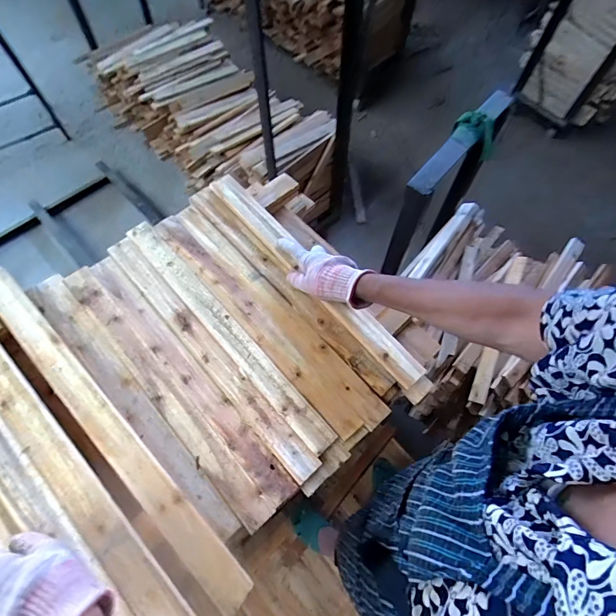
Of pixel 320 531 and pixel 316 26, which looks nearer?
pixel 320 531

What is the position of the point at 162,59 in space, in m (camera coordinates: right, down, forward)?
(-0.761, -1.292, 2.028)

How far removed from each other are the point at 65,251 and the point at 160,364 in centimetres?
208.9

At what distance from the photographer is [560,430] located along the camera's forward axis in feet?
0.906

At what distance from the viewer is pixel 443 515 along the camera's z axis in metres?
0.329

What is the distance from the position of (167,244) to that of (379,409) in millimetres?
446

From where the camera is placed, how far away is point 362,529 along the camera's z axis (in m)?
0.669

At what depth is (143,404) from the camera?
0.543 metres

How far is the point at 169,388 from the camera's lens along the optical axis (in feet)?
1.808

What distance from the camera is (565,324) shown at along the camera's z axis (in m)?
0.357

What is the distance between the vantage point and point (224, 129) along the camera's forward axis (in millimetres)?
1825

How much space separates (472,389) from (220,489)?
0.871 meters

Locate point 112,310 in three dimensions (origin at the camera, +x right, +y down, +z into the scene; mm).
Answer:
(-312, 5, 603)

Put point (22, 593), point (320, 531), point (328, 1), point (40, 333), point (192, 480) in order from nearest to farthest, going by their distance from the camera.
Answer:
point (22, 593), point (192, 480), point (40, 333), point (320, 531), point (328, 1)

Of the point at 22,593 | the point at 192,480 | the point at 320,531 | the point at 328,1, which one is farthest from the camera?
the point at 328,1

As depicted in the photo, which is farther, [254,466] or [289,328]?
[289,328]

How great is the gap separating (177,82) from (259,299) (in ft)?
6.473

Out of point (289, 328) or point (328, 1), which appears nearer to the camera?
point (289, 328)

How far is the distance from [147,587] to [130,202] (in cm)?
234.3

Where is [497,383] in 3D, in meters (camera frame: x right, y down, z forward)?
(0.551, 0.221, 1.082)

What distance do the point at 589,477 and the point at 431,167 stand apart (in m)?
0.815

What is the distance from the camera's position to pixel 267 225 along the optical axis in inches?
26.01

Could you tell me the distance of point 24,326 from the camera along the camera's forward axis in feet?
1.822
